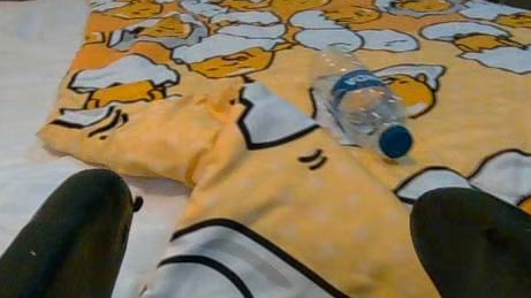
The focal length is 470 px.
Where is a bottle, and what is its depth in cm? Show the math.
Pixel: (363, 106)
Opposite edges: (339, 126), (383, 83)
Size in the image = √((383 − 339)² + (126 − 83)²) = 62 px
Real size ≈ 6.1 cm
Depth = focal length × real size / size in the image = 470 × 6.1 / 62 = 46.2 cm
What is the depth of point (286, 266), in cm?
33.4
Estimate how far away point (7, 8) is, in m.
1.081
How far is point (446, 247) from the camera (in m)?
0.093
